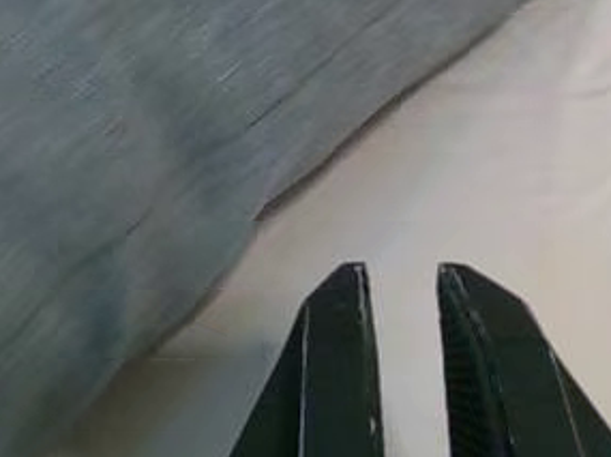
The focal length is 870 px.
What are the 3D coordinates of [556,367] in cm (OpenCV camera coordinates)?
(2.4, 1.3, 8.4)

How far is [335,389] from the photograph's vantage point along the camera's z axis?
8.2 cm

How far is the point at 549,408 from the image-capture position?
7.9 centimetres

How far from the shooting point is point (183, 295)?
15.0 centimetres

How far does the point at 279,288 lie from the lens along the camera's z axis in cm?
18.2

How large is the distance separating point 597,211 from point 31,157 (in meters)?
0.110

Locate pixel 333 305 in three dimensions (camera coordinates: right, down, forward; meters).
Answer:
(0.003, 0.008, 0.096)

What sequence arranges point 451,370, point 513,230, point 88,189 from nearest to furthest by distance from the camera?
point 451,370 < point 88,189 < point 513,230

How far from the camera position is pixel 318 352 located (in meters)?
0.087

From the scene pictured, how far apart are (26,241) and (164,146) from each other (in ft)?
0.080

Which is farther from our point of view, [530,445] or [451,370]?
[451,370]

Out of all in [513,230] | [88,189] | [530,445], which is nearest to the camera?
[530,445]

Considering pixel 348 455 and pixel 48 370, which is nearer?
pixel 348 455

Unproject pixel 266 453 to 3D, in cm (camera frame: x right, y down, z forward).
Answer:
(-0.3, 2.0, 7.8)

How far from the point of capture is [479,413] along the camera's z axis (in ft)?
0.270

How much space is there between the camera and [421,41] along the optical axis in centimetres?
17.2

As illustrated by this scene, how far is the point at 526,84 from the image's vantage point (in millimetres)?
183

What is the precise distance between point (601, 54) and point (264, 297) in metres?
0.087

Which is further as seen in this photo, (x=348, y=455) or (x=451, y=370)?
(x=451, y=370)

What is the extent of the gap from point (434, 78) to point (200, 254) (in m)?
0.077

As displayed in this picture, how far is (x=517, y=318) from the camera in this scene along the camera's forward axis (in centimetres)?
9.1

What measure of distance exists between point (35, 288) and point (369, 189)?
0.084 metres
